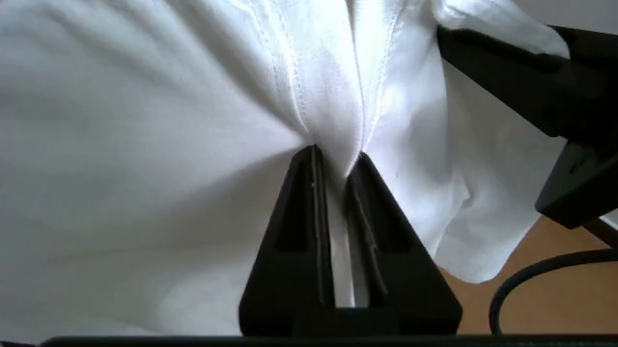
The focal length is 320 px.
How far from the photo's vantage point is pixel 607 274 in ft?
3.619

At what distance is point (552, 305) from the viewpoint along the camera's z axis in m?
1.079

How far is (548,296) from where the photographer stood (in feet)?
3.589

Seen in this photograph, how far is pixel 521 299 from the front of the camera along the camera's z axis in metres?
1.103

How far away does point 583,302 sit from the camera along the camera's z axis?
1.068 meters

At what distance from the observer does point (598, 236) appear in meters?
1.154

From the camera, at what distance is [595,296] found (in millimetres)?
1073

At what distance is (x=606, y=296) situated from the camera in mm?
1067

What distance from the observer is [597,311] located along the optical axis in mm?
1047
